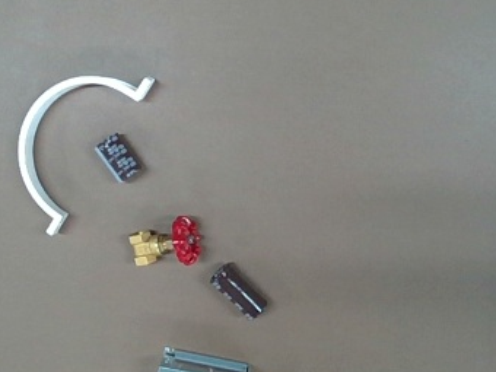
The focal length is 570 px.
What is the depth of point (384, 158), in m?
0.597
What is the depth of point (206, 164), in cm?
61.0
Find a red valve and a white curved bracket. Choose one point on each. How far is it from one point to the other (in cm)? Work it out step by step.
Red valve: pixel (187, 239), depth ≈ 58.0 cm
White curved bracket: pixel (134, 91), depth ≈ 58.0 cm
Gap in the image plane ≈ 16.2 cm
Depth gap = 58.0 - 58.0 = 0.0 cm
Distance = √(gap in the image plane² + depth gap²) = √(16.2² + 0.0²) = 16.2 cm
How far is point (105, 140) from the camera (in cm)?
59.3
